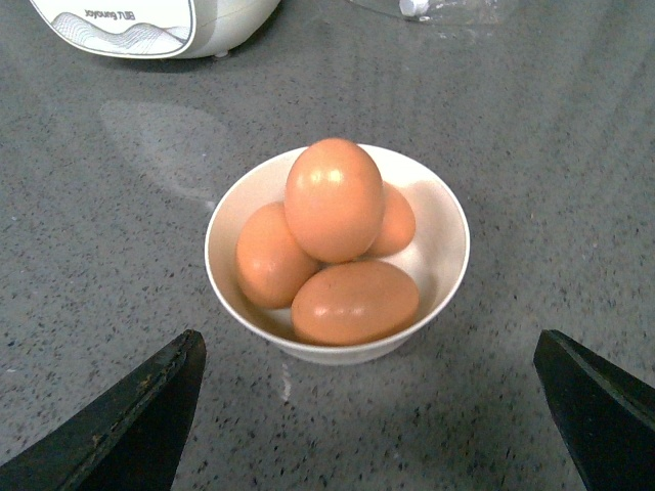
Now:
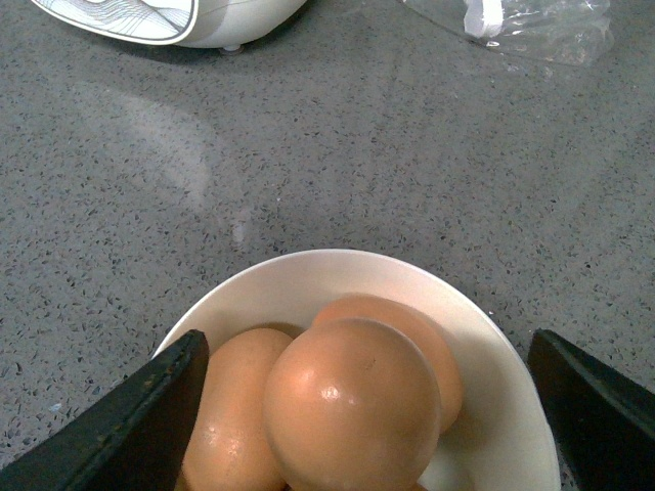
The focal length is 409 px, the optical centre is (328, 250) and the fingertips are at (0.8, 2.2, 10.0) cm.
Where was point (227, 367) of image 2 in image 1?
[255, 230]
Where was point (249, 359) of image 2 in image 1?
[269, 220]
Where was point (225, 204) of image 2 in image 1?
[238, 155]
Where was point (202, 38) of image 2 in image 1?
[200, 47]
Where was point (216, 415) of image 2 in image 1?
[256, 253]
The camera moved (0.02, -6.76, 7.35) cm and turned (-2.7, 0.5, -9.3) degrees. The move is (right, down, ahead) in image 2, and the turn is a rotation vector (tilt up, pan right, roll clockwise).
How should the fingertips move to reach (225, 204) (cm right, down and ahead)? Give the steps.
Match in image 1: (238, 155)
Lens distortion: small
Without the rotation = (238, 155) rotated by (2.7, -0.5, 9.3) degrees = (251, 120)
Shift in y = 120 - 204 = -84 px
Pixels from centre = 120 - 250 = -130 px
Depth = (focal length * move down - pixels from centre * move ahead) / shift = (409 * (-6.76) - (-130) * 7.35) / (-84) = (-2764.84 - (-955.5)) / (-84) = -1809.34 / (-84) = 21.5 cm
Right of the camera = (x - centre x) * depth / focal length = (225 - 328) * 21.5 / 409 = -5.4 cm
Down from the camera = (y - centre y) * depth / focal length = (204 - 250) * 21.5 / 409 = -2.4 cm
From the fingertips = (right, down, depth) - fingertips = (-5.4, -2.4, 21.5) - (0.8, 2.2, 10.0) = (-6.2, -4.6, 11.5) cm
Is that point where the fingertips would close? no
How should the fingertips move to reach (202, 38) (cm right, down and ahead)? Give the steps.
Match in image 1: (200, 47)
Lens distortion: small
Without the rotation = (200, 47) rotated by (2.7, -0.5, 9.3) degrees = (230, 3)
Shift in y = 3 - 38 = -35 px
Pixels from centre = 3 - 250 = -247 px
Depth = (focal length * move down - pixels from centre * move ahead) / shift = (409 * (-6.76) - (-247) * 7.35) / (-35) = (-2764.84 - (-1815.45)) / (-35) = -949.39 / (-35) = 27.1 cm
Right of the camera: about -8.5 cm
Down from the camera: about -14.3 cm
From the fingertips = (right, down, depth) - fingertips = (-8.5, -14.3, 27.1) - (0.8, 2.2, 10.0) = (-9.3, -16.5, 17.1) cm
Is that point where the fingertips would close? no
